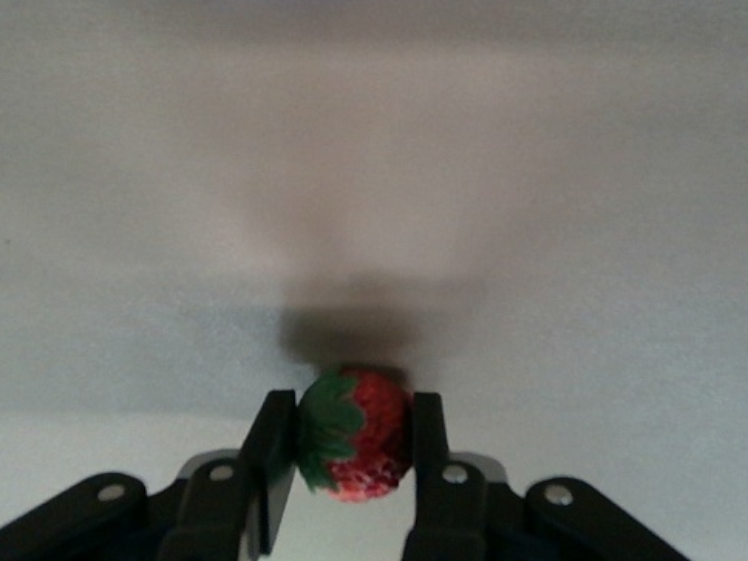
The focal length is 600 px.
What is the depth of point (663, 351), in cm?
15.7
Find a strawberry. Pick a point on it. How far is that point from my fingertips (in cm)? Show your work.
Where the fingertips would meet: pixel (357, 427), depth ≈ 16.4 cm
Strawberry: pixel (353, 455), depth ≈ 13.8 cm
Ahead = object depth − fingertip depth = 13.8 − 16.4 = -2.6 cm
Right of the fingertips ≈ 0.1 cm
Down from the fingertips ≈ -0.3 cm
Total distance = √(ahead² + right² + down²) = √((-2.6)² + 0.1² + (-0.3)²) = 2.6 cm
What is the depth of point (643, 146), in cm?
12.2
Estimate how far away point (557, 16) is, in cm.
10.6
